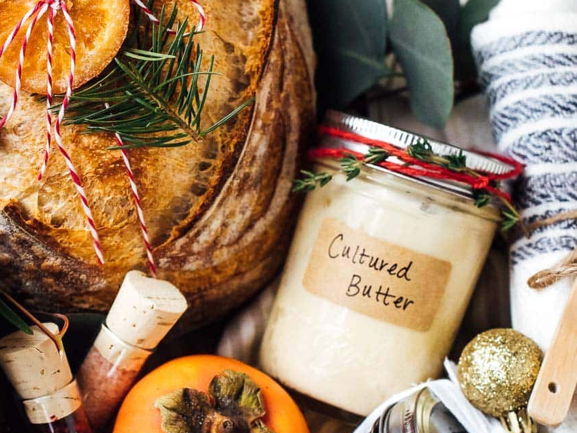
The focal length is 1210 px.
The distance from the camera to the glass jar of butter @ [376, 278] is 42.2 cm.
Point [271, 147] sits 42.9 cm from the camera.
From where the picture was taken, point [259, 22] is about 42.2 cm away.
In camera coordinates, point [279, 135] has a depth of 43.2 cm.
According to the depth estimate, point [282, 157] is 43.8 cm from the camera.
